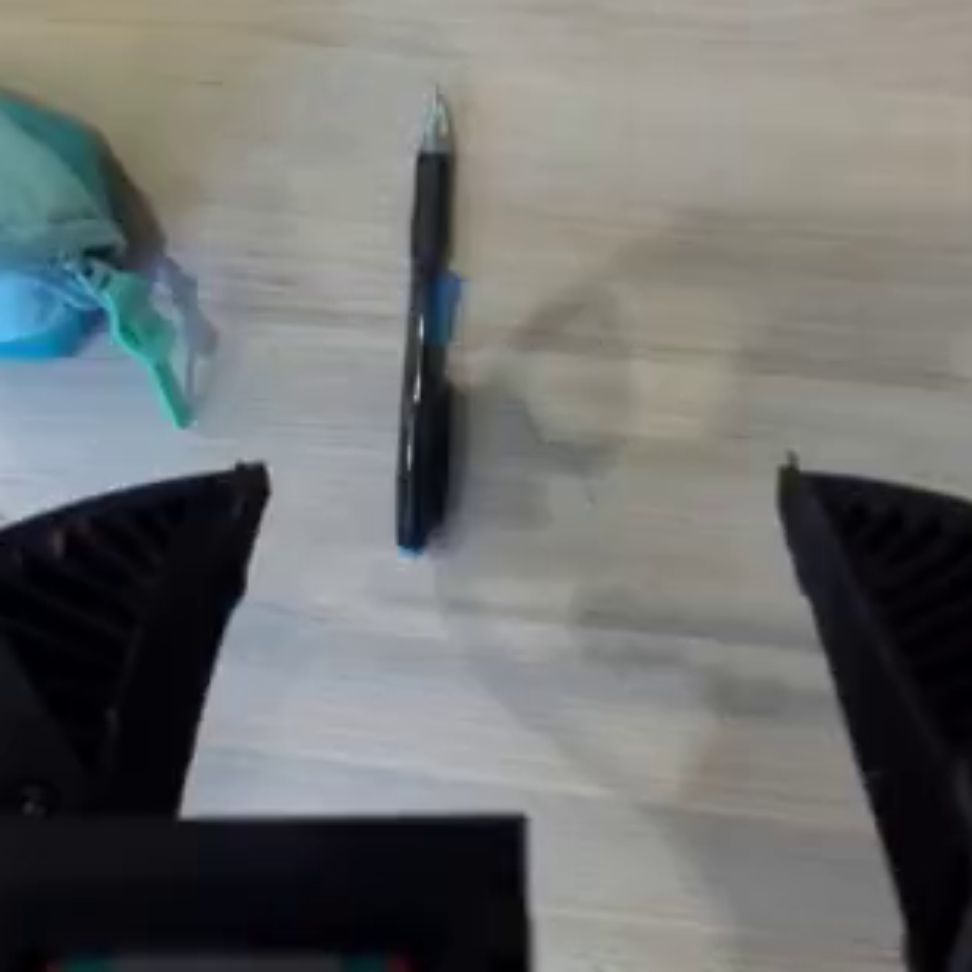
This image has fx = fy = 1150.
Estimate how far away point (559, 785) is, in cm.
38.0
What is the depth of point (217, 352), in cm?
38.1
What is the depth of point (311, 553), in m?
0.38
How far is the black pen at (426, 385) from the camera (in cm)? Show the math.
Actual span ~ 14.7 cm
Edges: (420, 550), (438, 93)
Apparent span = sqrt((438 - 420)**2 + (550 - 93)**2) = 457 px
Distance from the camera = focal length * actual span / apparent span = 1150 * 14.7 / 457 = 37.0 cm
